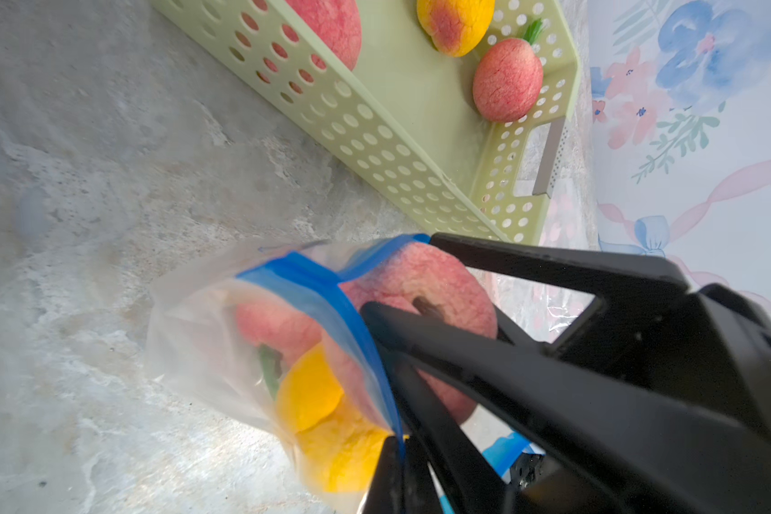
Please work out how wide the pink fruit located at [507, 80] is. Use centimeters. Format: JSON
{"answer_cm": 6.2}

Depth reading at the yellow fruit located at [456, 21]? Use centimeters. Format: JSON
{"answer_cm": 24.8}

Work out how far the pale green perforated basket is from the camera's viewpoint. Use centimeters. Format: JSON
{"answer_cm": 16.6}

